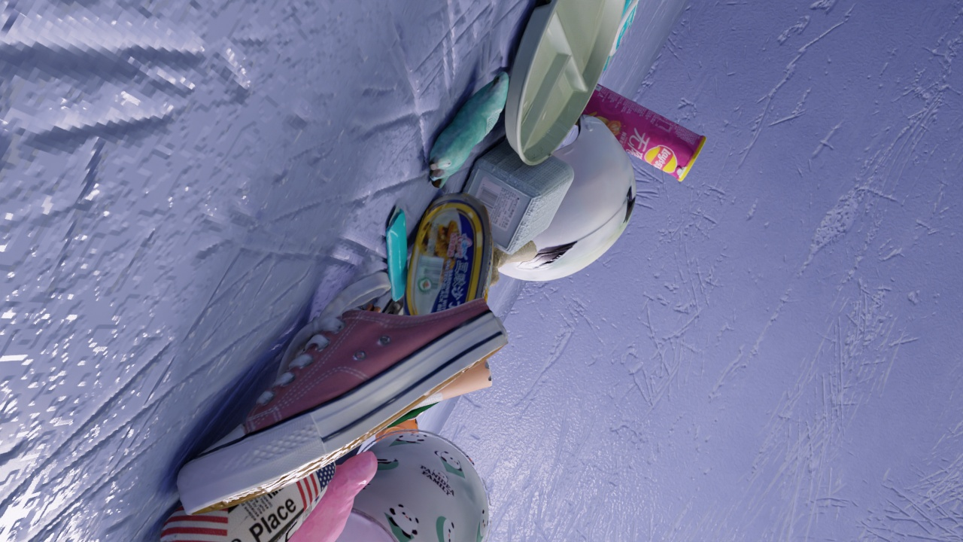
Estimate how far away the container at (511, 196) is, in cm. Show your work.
Edge pixels: (554, 156), (503, 252)
Actual size across the view ~ 11.7 cm
Size in the image = sqrt((554 - 503)**2 + (252 - 156)**2) = 109 px
Focal length ~ 690 px
Depth = focal length * actual size / size in the image = 690 * 11.7 / 109 = 74.1 cm
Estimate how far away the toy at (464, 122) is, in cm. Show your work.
Edge pixels: (508, 79), (429, 176)
Actual size across the view ~ 9.9 cm
Size in the image = sqrt((508 - 429)**2 + (176 - 79)**2) = 125 px
Depth = focal length * actual size / size in the image = 690 * 9.9 / 125 = 54.6 cm
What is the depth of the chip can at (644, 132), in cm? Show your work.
Edge pixels: (586, 106), (695, 161)
Actual size across the view ~ 17.8 cm
Size in the image = sqrt((695 - 586)**2 + (161 - 106)**2) = 122 px
Depth = focal length * actual size / size in the image = 690 * 17.8 / 122 = 100.7 cm
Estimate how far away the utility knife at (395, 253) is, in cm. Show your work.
Edge pixels: (395, 207), (399, 300)
Actual size across the view ~ 8.0 cm
Size in the image = sqrt((399 - 395)**2 + (300 - 207)**2) = 93 px
Depth = focal length * actual size / size in the image = 690 * 8.0 / 93 = 59.4 cm
